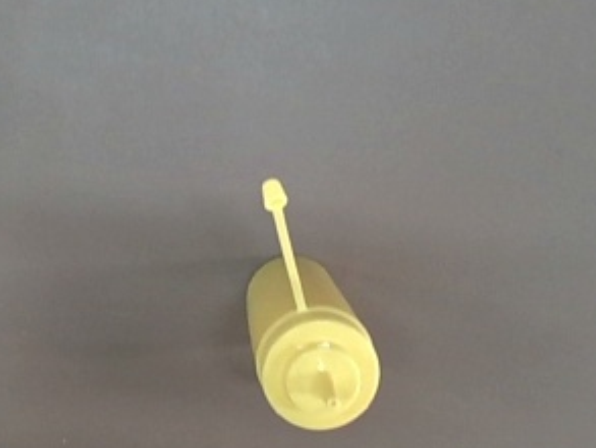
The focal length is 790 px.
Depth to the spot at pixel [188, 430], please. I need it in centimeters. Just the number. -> 58.0
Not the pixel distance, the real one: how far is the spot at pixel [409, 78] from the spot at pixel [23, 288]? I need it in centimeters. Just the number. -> 30.5
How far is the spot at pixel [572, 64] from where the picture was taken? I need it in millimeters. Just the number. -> 569
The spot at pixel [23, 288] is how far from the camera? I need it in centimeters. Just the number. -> 54.8
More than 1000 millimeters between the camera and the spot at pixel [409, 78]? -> no
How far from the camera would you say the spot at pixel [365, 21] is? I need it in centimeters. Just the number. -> 54.8
